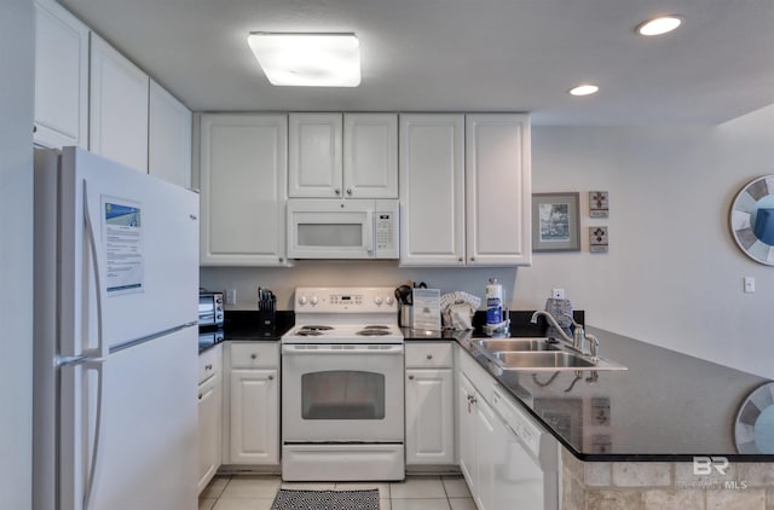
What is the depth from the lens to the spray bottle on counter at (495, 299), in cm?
275.2
